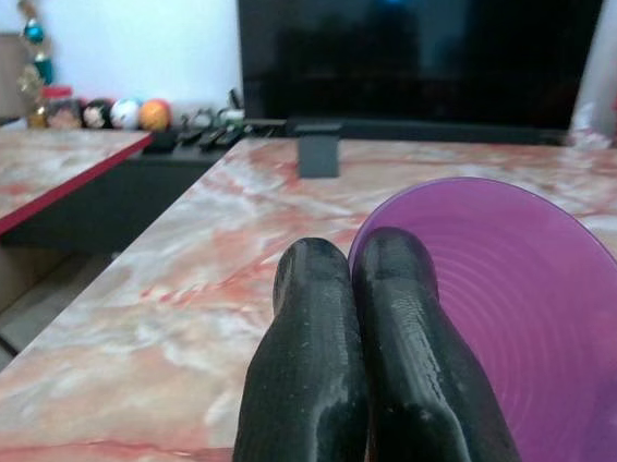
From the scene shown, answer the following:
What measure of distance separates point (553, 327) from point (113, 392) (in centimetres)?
28.8

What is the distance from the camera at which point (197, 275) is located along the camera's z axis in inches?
17.49

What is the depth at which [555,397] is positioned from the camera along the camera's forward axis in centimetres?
11.5

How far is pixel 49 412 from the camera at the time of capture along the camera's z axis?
29.1 cm

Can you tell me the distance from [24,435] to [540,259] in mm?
310

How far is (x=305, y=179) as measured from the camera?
0.693m

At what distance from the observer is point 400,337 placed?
6.5 centimetres

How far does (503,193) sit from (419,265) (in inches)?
2.11

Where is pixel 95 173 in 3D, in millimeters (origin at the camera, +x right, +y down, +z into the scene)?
(-385, -103, 801)

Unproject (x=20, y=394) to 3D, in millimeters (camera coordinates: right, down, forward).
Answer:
(-200, 114, 305)

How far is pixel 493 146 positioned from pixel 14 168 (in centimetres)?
89.1

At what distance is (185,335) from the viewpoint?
0.361 meters

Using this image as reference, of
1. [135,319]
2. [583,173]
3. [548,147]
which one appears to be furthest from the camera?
[548,147]

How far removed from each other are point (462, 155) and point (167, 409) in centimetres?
69.1

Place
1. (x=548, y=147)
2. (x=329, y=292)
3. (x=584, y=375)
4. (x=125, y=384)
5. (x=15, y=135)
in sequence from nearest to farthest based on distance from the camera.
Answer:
(x=329, y=292)
(x=584, y=375)
(x=125, y=384)
(x=548, y=147)
(x=15, y=135)

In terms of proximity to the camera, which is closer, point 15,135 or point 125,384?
point 125,384

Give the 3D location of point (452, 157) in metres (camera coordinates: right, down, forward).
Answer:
(0.261, -0.133, 0.796)

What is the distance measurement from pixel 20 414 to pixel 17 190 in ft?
1.664

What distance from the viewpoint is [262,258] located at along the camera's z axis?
47.1 cm

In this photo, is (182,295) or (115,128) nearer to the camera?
(182,295)

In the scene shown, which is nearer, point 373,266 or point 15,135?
point 373,266

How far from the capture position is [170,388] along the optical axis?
0.309 m

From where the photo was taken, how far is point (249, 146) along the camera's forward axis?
87.9cm
